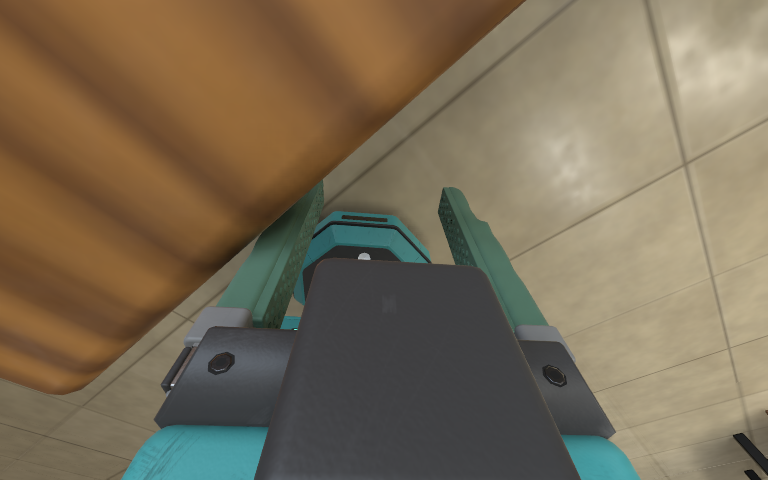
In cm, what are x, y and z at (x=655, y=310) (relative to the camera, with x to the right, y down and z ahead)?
(117.2, 30.4, 123.1)

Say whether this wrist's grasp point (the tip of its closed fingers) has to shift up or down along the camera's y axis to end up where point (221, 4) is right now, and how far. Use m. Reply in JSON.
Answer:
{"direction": "up", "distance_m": 0.023}

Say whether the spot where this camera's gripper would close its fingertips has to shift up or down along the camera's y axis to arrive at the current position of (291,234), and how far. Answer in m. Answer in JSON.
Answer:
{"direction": "down", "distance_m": 0.024}

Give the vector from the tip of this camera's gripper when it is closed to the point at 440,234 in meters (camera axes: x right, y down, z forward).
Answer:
(0.199, 0.007, 0.836)

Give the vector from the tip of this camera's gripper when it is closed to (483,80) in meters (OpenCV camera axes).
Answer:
(0.257, -0.385, 0.568)

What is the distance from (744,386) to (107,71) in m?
2.708

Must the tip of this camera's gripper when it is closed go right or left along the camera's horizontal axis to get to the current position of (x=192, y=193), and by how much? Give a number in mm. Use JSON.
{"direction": "left", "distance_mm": 55}

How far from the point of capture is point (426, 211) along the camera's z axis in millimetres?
950

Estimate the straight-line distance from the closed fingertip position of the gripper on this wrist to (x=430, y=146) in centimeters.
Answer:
71.9

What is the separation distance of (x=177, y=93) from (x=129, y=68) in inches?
0.40

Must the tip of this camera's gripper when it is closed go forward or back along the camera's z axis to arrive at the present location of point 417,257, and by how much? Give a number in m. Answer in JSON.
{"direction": "forward", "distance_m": 0.725}

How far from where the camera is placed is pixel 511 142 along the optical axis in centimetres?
82.4

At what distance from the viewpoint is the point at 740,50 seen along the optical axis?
2.300 feet

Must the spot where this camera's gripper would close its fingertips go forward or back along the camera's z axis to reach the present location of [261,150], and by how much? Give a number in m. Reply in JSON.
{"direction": "back", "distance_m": 0.091}

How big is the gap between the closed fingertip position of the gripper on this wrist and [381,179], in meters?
0.737

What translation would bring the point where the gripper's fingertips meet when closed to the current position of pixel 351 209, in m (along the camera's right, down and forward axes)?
(-0.107, -0.075, 0.777)

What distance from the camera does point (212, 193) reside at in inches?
3.27

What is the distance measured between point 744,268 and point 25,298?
5.974 feet

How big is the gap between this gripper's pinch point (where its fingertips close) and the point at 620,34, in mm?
895

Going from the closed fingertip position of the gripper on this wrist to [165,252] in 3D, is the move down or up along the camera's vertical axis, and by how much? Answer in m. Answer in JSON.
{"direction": "down", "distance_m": 0.030}
